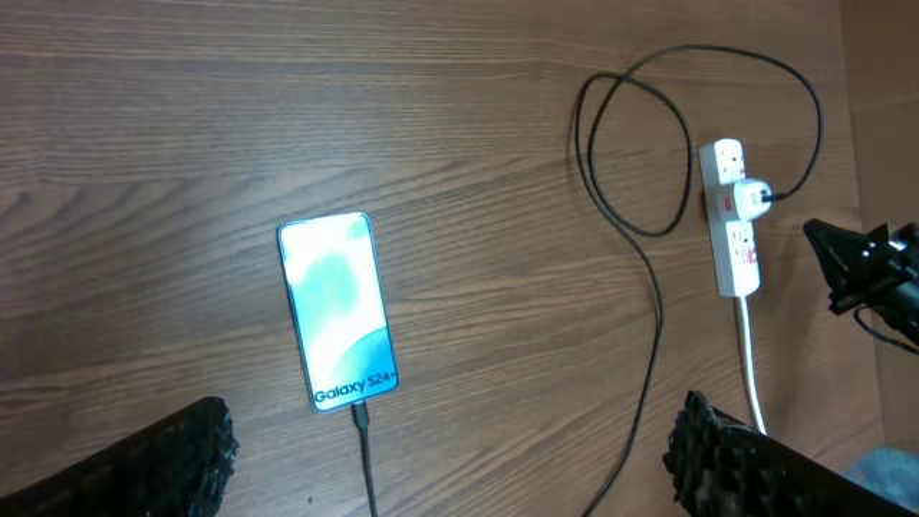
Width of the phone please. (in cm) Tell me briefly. The phone: about 7.4 cm.
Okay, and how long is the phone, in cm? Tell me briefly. It comes to about 15.7 cm.
